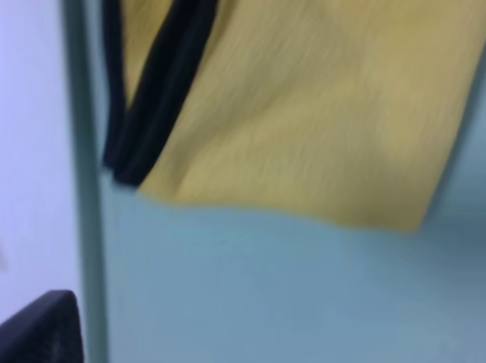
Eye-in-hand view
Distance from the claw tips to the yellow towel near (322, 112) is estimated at 15.4 cm.
